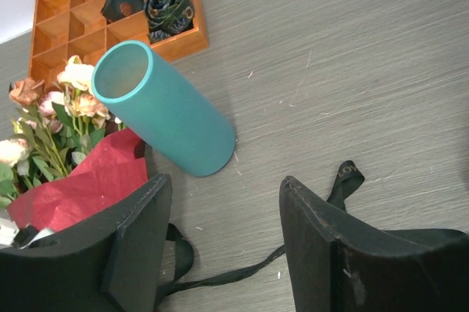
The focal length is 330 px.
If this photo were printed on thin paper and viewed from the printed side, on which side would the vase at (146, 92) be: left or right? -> left
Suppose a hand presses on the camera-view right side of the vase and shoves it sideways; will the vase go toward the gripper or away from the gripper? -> away from the gripper
